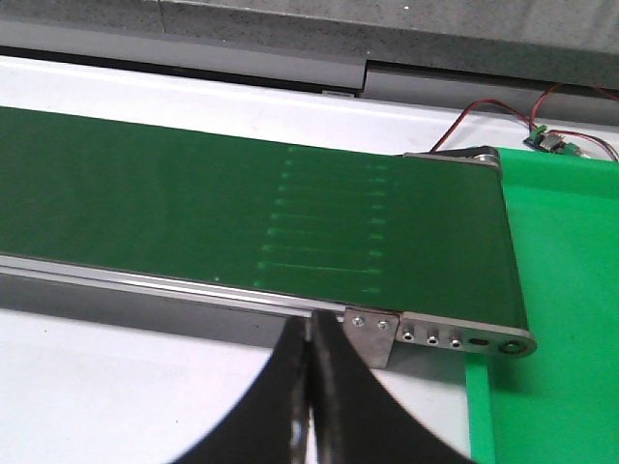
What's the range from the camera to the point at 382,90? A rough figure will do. Depth: 559 millimetres.
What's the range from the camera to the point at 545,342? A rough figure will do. Depth: 353 millimetres.
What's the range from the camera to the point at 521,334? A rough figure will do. Depth: 280 millimetres.
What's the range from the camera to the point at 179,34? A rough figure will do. Depth: 526 millimetres.
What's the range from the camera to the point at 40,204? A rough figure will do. Depth: 337 millimetres.
